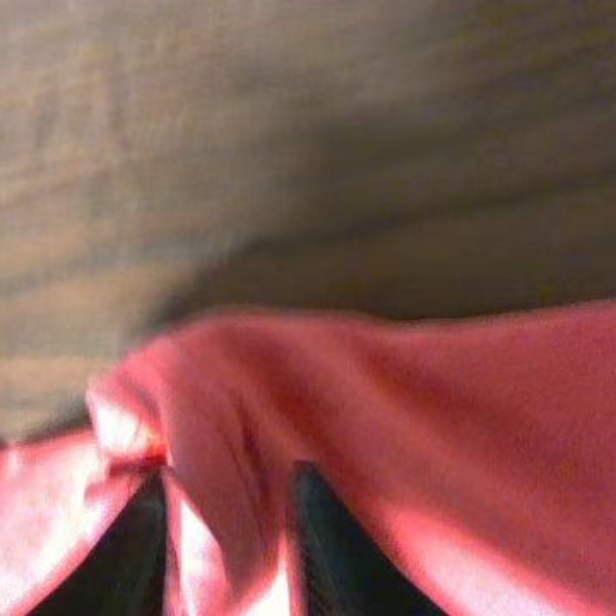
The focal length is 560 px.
Input: How far are you from the wrinkled red cloth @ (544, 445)? Measure from the fingertips. Tell me briefly.
Output: 7.4 centimetres in a straight line.
